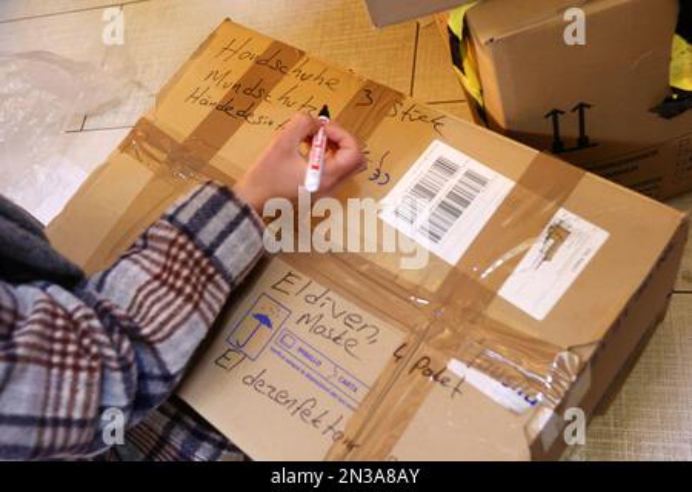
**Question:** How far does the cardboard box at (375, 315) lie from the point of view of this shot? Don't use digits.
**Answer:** Ninety-three centimetres.

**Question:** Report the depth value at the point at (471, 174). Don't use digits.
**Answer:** Ninety-seven centimetres.

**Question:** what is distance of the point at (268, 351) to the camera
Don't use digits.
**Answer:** Ninety-four centimetres.

